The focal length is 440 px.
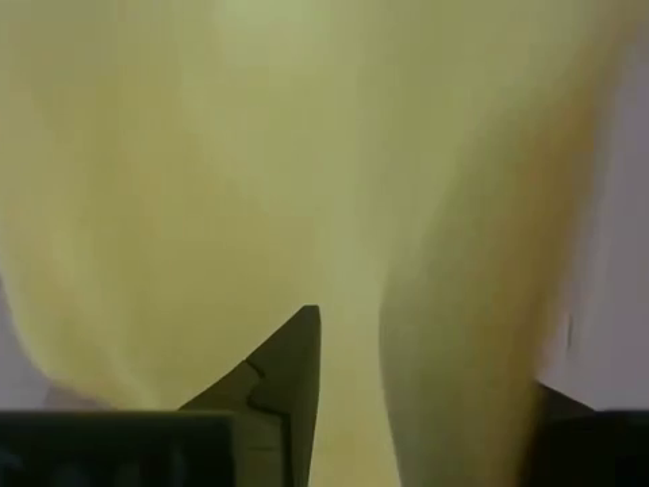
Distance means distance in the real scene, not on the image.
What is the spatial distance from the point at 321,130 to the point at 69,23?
142 millimetres

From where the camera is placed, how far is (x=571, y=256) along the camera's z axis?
196mm

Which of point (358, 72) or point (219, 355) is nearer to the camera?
point (219, 355)

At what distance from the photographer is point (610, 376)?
7.18 inches

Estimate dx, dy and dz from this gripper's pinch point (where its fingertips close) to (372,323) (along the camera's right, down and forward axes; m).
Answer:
(0.013, 0.016, 0.082)

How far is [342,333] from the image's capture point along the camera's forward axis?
190 mm

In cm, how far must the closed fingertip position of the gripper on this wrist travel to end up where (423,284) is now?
9.4

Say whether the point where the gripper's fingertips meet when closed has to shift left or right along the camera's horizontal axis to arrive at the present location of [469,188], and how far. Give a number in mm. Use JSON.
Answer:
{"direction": "right", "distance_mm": 60}

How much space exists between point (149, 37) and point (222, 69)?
42 mm

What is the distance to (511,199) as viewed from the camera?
205mm

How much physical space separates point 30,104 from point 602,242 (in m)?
0.277

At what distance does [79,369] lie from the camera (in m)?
0.192

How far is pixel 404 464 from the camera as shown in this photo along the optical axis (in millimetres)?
173

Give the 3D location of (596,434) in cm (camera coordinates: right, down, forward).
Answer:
(2.5, 1.7, 4.0)

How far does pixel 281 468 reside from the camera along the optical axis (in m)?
0.054

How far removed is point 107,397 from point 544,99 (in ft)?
0.802

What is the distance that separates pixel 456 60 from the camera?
0.220 m

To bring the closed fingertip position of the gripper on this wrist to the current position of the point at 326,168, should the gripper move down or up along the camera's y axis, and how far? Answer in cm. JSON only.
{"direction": "up", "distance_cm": 5.5}

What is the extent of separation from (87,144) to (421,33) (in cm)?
17.4

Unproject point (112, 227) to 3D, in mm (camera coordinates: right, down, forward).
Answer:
(-99, -7, 202)

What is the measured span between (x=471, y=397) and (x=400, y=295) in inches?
5.04

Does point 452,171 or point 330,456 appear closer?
point 330,456

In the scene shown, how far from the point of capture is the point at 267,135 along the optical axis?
214 mm

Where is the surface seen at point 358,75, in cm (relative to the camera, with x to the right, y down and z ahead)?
(1.7, -8.3, 21.9)
